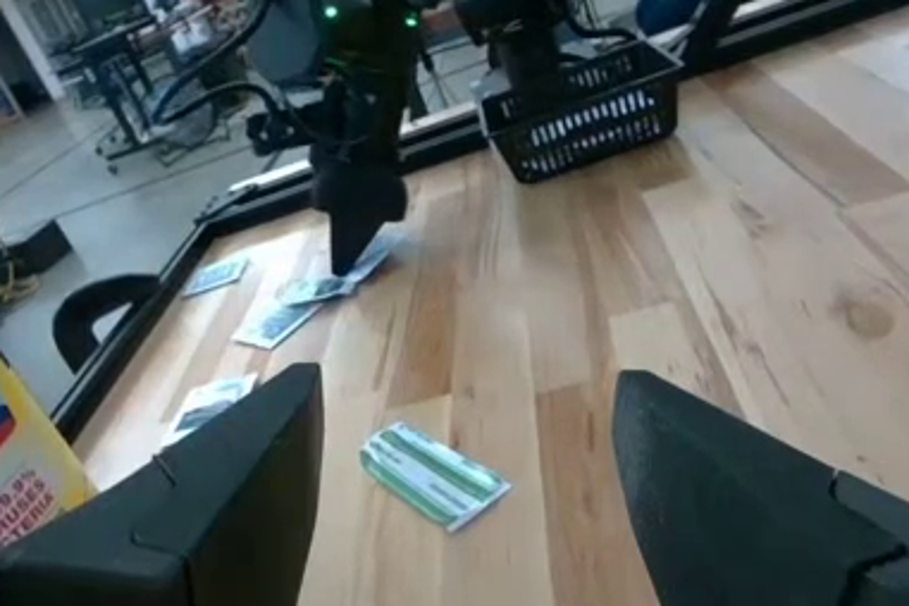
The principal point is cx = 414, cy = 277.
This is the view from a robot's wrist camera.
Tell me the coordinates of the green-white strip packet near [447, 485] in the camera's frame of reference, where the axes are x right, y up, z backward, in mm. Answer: (15, -97, -357)
